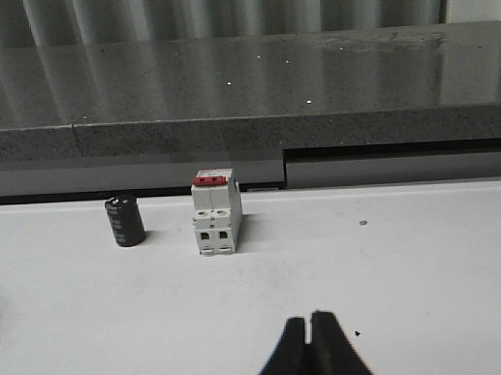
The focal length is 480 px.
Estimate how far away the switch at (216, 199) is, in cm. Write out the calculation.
True size ≈ 8.4 cm
Edges: (215, 169), (218, 254)
Size in pixels = √((218 - 215)² + (254 - 169)²) = 85 px
Depth = focal length · true size / size in pixels = 480 · 8.4 / 85 = 47.4 cm
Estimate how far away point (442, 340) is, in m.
0.348
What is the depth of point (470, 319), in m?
0.366
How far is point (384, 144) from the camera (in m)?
0.567
